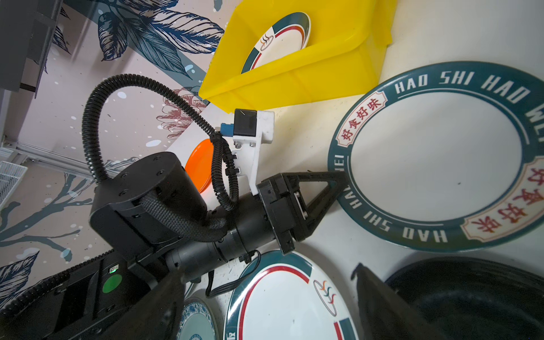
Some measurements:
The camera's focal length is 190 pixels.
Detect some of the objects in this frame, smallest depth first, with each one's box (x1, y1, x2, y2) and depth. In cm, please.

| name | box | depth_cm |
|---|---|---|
| blue patterned plate | [328, 61, 544, 252] | 18.3 |
| yellow plastic bin | [199, 0, 396, 112] | 21.6 |
| white plate with red stripe | [224, 250, 358, 340] | 23.6 |
| white plate with red stripe | [241, 12, 311, 73] | 41.9 |

